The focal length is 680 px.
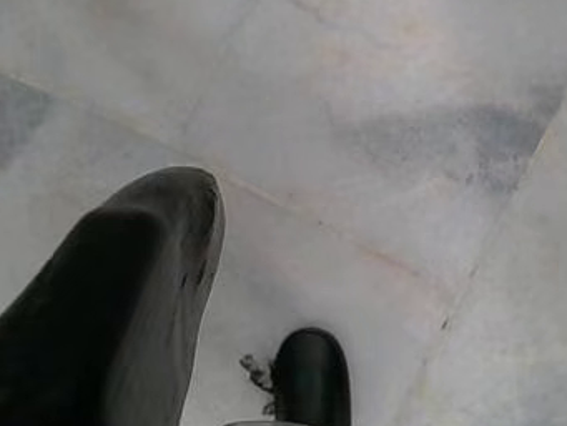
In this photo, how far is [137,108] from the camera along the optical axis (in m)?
0.652

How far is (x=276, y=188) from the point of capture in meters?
0.618

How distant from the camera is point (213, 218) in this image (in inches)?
3.76

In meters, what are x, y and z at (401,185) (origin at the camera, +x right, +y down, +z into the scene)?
(0.108, -0.025, 0.607)

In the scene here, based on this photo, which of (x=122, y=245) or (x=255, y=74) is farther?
(x=255, y=74)

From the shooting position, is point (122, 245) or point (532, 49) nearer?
point (122, 245)

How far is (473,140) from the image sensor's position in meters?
0.600

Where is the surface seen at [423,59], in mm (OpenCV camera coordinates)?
(130, -143, 608)

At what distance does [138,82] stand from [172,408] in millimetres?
603

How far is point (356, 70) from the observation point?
0.622 metres

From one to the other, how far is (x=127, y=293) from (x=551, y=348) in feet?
1.975

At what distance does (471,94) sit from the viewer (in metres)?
0.598

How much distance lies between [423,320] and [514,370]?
9.3cm

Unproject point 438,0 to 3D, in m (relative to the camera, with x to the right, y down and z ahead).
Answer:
(0.145, -0.200, 0.612)

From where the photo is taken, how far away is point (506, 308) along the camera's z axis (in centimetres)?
60.0

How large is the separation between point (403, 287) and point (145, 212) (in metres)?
0.550

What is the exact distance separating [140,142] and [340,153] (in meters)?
0.193

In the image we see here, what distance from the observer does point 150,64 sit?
0.649m

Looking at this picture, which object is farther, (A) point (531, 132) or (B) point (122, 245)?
(A) point (531, 132)

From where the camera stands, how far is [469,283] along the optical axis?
0.603m

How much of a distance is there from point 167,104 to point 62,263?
0.601 meters
